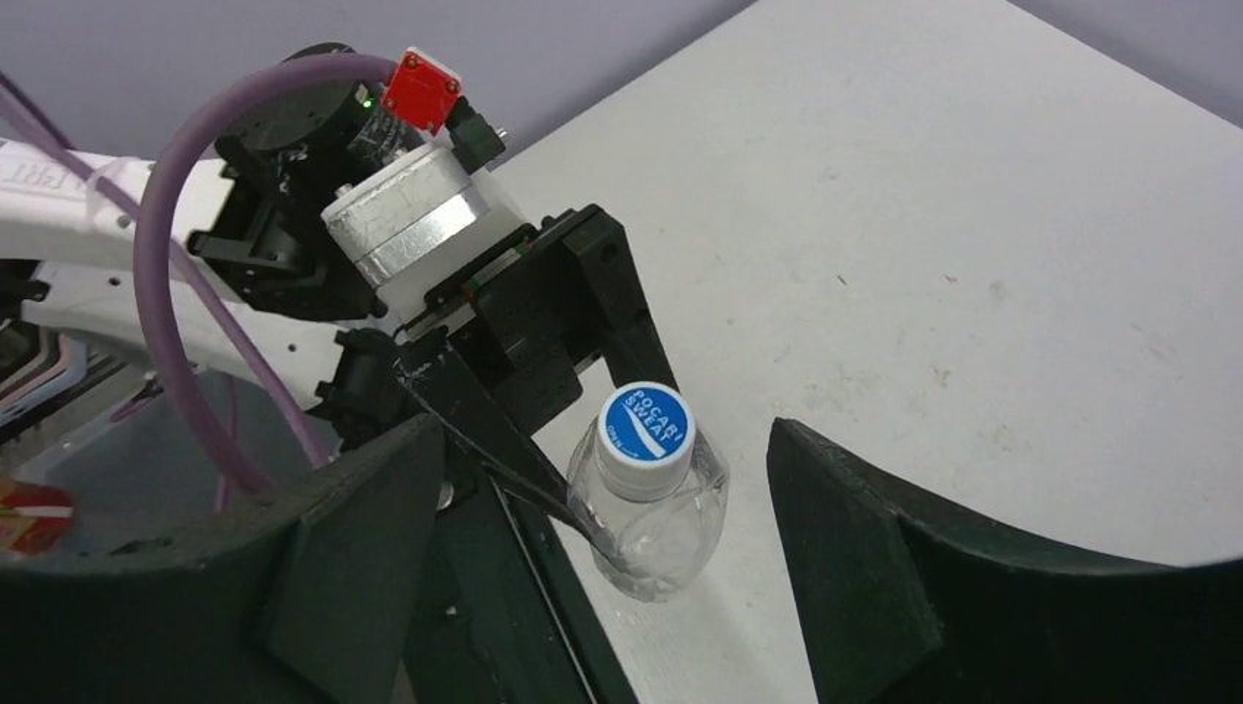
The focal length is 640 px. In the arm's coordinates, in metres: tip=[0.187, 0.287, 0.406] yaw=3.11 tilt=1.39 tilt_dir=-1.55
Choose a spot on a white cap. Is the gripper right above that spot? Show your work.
White cap: pixel (645, 424)
Going straight down, the gripper lands at: (654, 489)
Error right in the image ≈ 0.001 m
Error up in the image ≈ 0.015 m
Image right, in the arm's axes = (cos(yaw), sin(yaw)) = (cos(3.11), sin(3.11)) = (-1.000, 0.032)
Image up, in the arm's axes = (-sin(yaw), cos(yaw)) = (-0.032, -1.000)
Move = error right × image right + error up × image up = 0.001 × (-1.000, 0.032) + 0.015 × (-0.032, -1.000) = (-0.001, -0.015) m
New position = tip + move = (0.187, 0.287) + (-0.001, -0.015) = (0.186, 0.272) m
Length of the move = √((-0.001)² + (-0.015)²) = 0.015 m
Lined up (within 0.02 m)? 0.015 < 0.02, so yes
